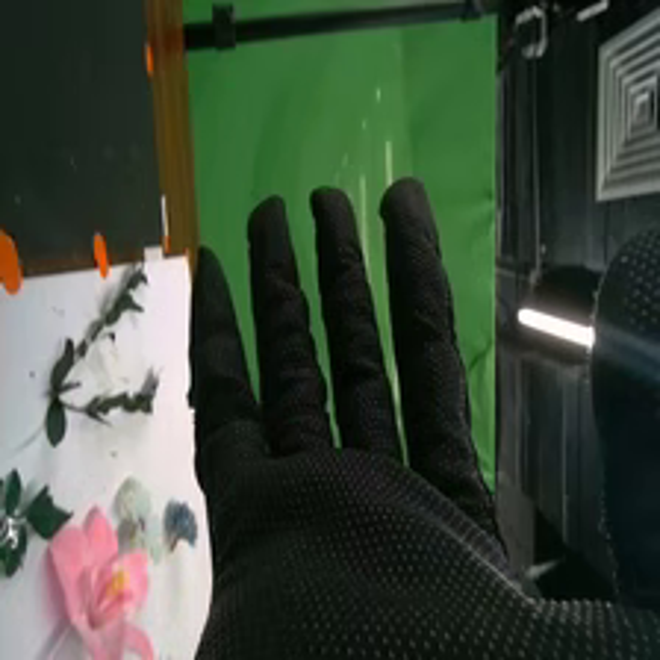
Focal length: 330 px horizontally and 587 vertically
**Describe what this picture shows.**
A black dotted glove with its fingers spread is in front of a green backdrop, with a pink flower and green sprigs on a white surface to the left and a dark area with a bright light to the right.

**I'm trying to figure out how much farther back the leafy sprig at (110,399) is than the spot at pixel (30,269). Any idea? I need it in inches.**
2.6 inches

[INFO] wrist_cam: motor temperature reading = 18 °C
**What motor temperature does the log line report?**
The log line reports a motor temperature of 18 °C.

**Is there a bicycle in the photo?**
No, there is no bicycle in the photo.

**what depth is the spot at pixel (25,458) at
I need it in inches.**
7.5 inches

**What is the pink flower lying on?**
The pink flower is on a white surface.

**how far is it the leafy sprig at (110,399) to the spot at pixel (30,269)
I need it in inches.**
3.3 inches

